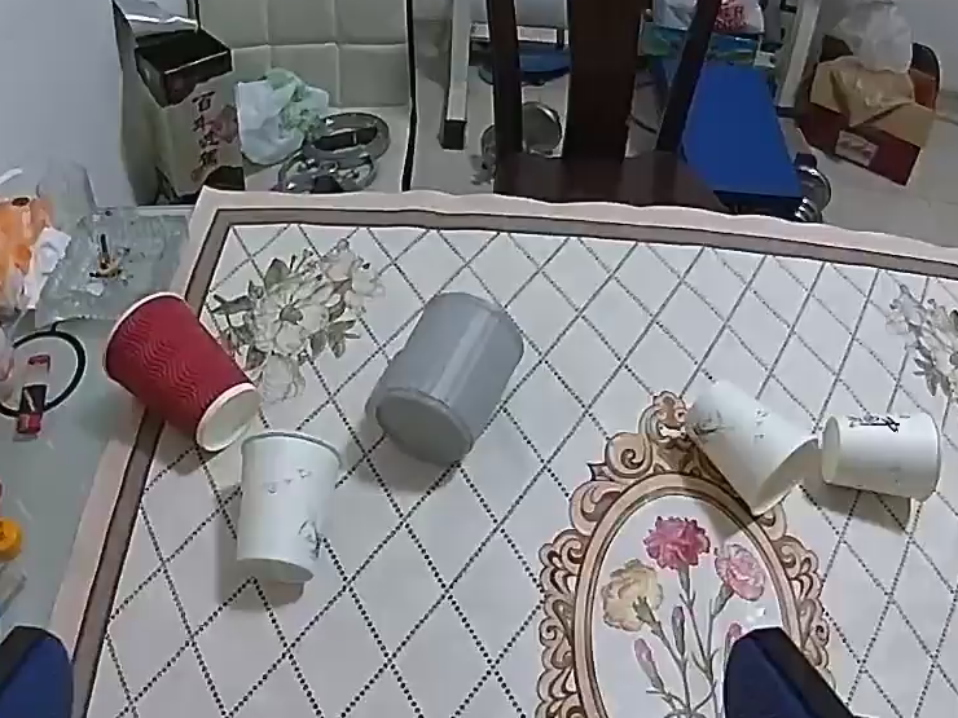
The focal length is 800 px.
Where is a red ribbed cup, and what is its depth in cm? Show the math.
Position in the image: (167, 360)
Edge pixels: (149, 407), (216, 340)
Apparent span = sqrt((216 - 149)^2 + (407 - 340)^2) = 95 px
Actual span ≈ 7.2 cm
Distance from the camera = focal length * actual span / apparent span = 800 * 7.2 / 95 = 60.6 cm
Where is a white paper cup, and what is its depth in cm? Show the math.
Position in the image: (290, 471)
Edge pixels: (284, 583), (293, 432)
Apparent span = sqrt((293 - 284)^2 + (583 - 432)^2) = 151 px
Actual span ≈ 10.2 cm
Distance from the camera = focal length * actual span / apparent span = 800 * 10.2 / 151 = 54.0 cm
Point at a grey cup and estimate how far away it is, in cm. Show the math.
Position in the image: (440, 390)
Edge pixels: (403, 447), (495, 307)
Apparent span = sqrt((495 - 403)^2 + (447 - 307)^2) = 168 px
Actual span ≈ 12.4 cm
Distance from the camera = focal length * actual span / apparent span = 800 * 12.4 / 168 = 59.0 cm
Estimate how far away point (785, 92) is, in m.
2.045
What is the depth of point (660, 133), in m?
1.352
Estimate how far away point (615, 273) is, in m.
0.714
